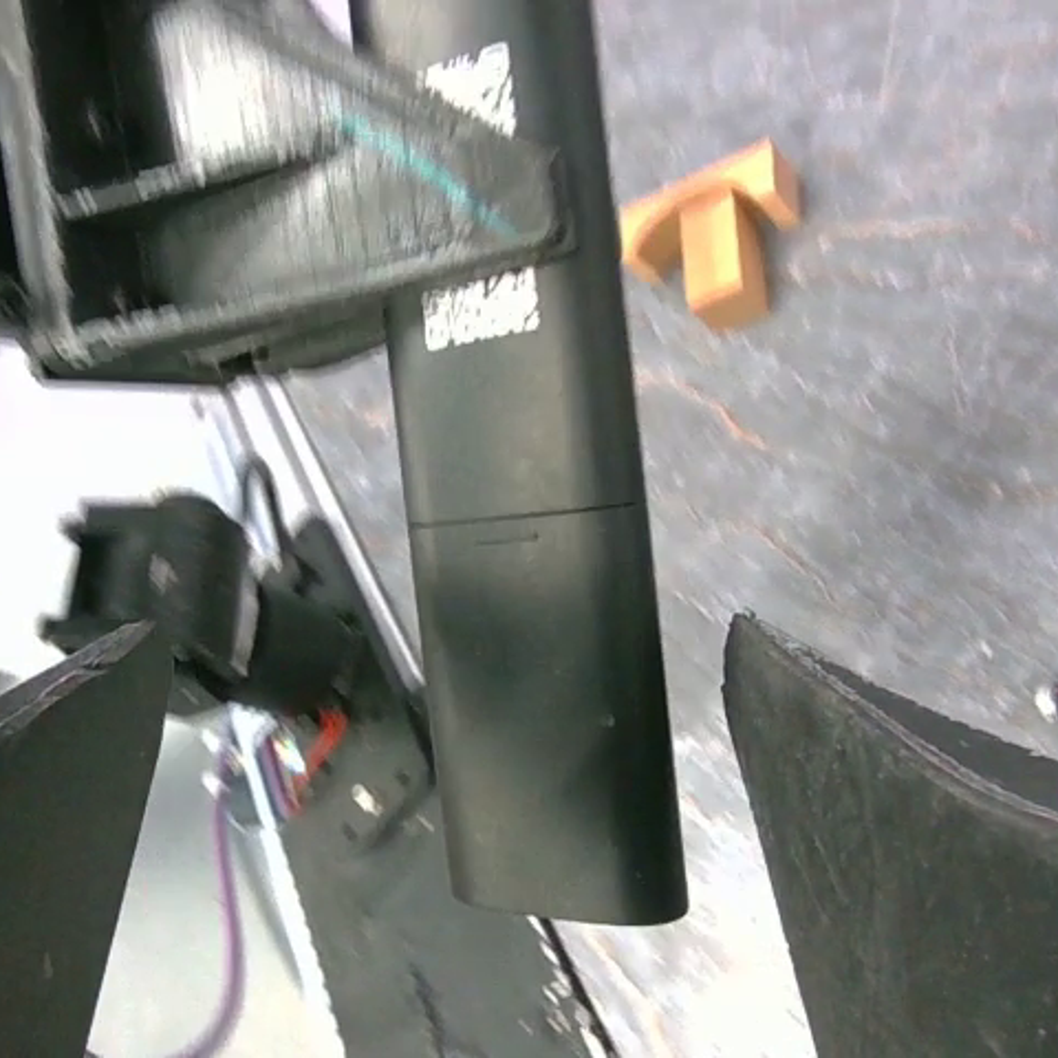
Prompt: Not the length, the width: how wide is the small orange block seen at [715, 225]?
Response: Approx. 71 mm.

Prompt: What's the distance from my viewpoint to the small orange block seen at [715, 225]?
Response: Approx. 394 mm.

